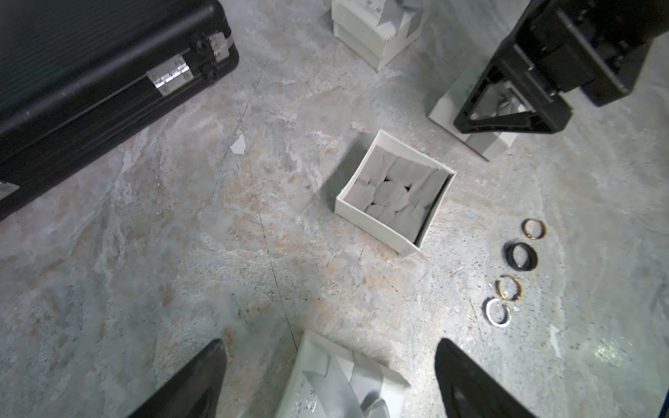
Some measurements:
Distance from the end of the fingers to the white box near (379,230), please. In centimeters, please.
10.7 centimeters
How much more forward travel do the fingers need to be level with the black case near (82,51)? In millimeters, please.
150 millimeters
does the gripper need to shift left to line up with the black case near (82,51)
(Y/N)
Y
